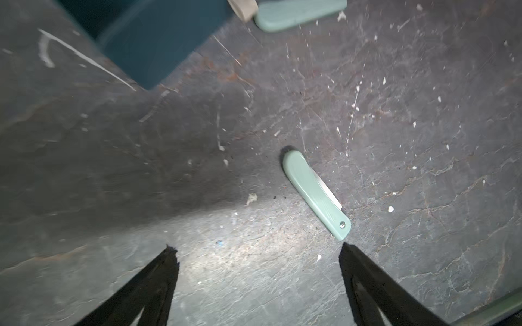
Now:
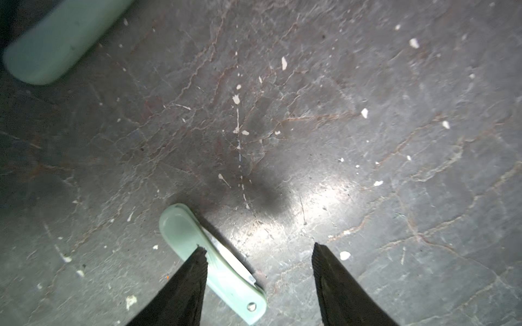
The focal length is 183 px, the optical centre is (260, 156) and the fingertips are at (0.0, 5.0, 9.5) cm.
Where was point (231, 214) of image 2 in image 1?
[336, 156]
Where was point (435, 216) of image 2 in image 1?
[437, 200]
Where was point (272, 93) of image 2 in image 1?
[375, 93]
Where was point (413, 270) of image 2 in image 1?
[423, 233]
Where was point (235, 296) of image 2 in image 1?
[331, 214]
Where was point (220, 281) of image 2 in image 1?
[322, 202]
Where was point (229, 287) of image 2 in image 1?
[327, 207]
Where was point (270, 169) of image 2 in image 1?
[364, 135]
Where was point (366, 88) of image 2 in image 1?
[417, 111]
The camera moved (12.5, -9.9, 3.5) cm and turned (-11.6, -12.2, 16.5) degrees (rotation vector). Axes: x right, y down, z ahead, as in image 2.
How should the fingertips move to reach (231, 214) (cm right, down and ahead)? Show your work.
In image 1: (336, 156)
Lens distortion: small
Corrected for the turn = (336, 156) rotated by (11.6, 12.2, -16.5) degrees = (381, 85)
Disparity in x = 381 - 231 = 150 px
Pixels from centre = 381 - 260 = 121 px
Depth = (focal length * move right - pixels from centre * move ahead) / disparity = (183 * 12.5 - 121 * 3.5) / 150 = (2287.5 - 423.5) / 150 = 1864 / 150 = 12.4 cm
Right of the camera: about -2.0 cm
Down from the camera: about 3.7 cm
Offset = (right, down, depth) - fingertips = (-2.0, 3.7, 12.4) - (0.0, 5.0, 9.5) = (-2.0, -1.3, 2.9) cm
Would the fingertips close on that exact spot? no
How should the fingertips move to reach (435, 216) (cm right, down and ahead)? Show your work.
In image 1: (437, 200)
Lens distortion: small
Corrected for the turn = (437, 200) rotated by (11.6, 12.2, -16.5) degrees = (535, 96)
Disparity in y = 96 - 216 = -120 px
Pixels from centre = 96 - 156 = -60 px
Depth = (focal length * move down - pixels from centre * move ahead) / disparity = (183 * (-9.9) - (-60) * 3.5) / (-120) = (-1811.7 - (-210)) / (-120) = -1601.7 / (-120) = 13.3 cm
Right of the camera: about 12.7 cm
Down from the camera: about 4.1 cm
Offset = (right, down, depth) - fingertips = (12.7, 4.1, 13.3) - (0.0, 5.0, 9.5) = (12.7, -0.9, 3.8) cm
Would the fingertips close on that exact spot? no
